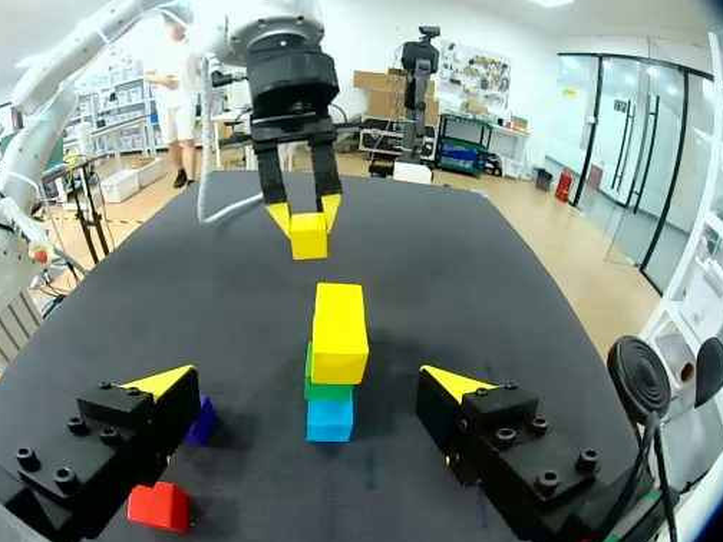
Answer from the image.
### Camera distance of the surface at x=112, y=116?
I'd say 3305 mm.

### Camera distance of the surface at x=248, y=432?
I'd say 188 mm.

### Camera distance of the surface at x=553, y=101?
I'd say 3575 mm.

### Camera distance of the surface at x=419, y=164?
I'd say 2558 mm.

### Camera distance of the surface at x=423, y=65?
I'd say 1971 mm.

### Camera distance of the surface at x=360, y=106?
I'd say 3855 mm.

